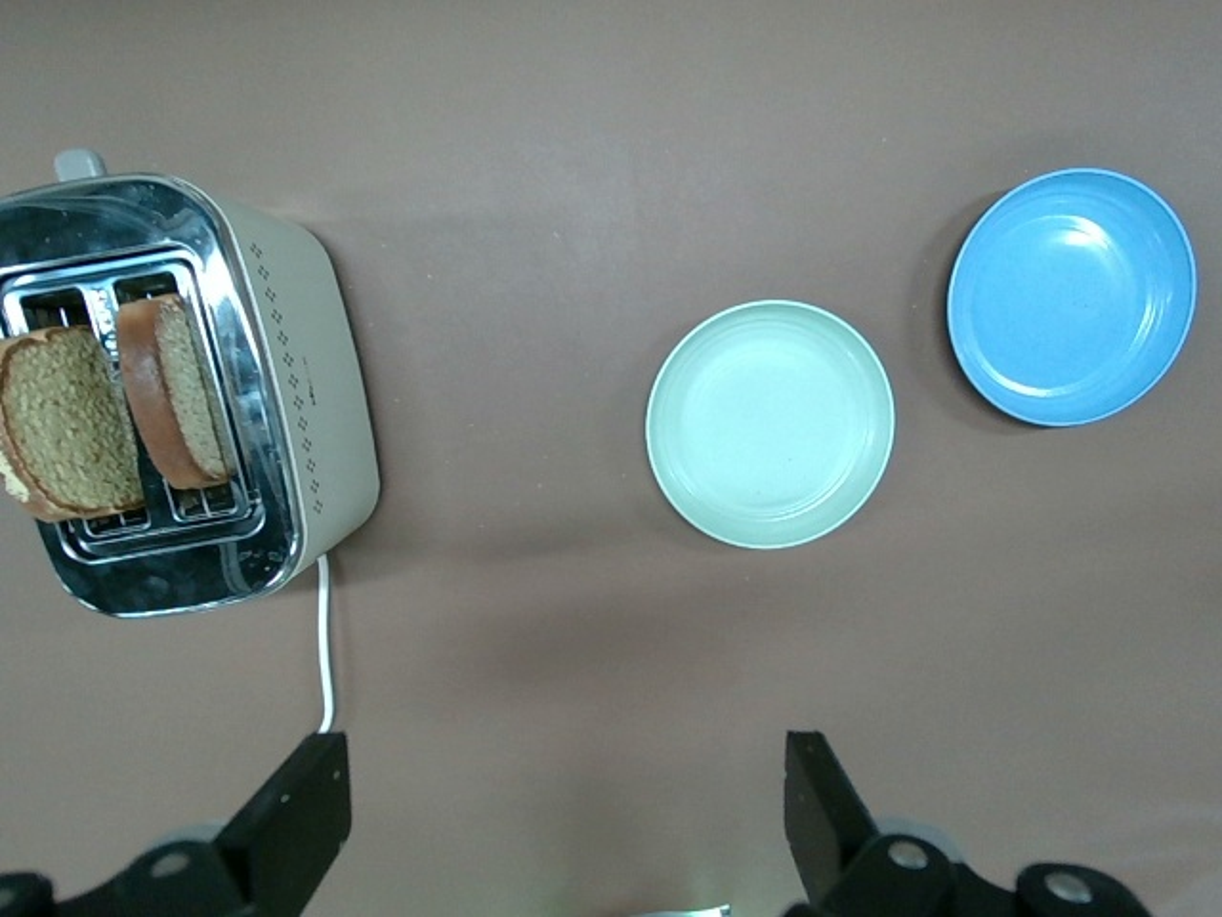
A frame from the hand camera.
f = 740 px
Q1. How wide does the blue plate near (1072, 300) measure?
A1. It measures about 19.6cm.

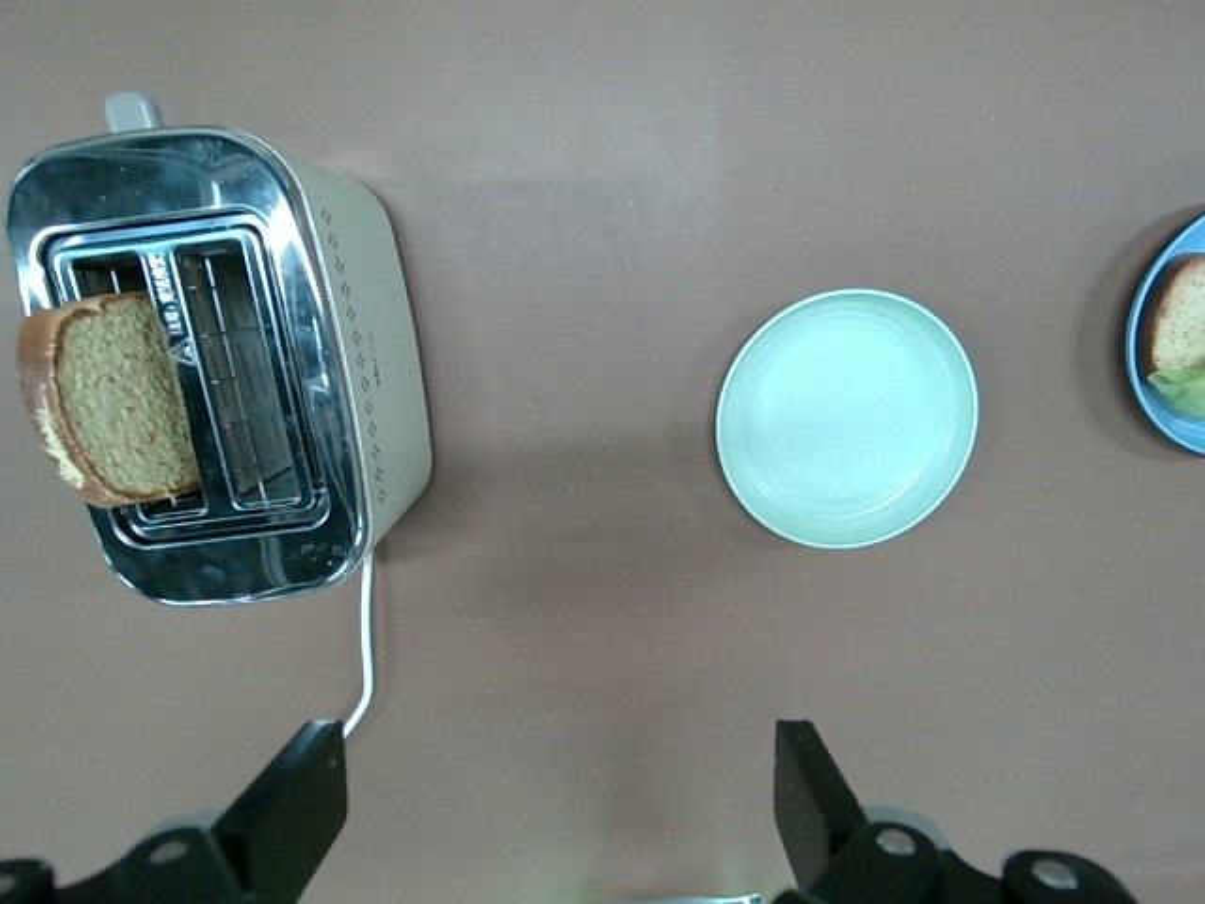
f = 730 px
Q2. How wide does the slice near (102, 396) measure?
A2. It measures about 6.9cm.

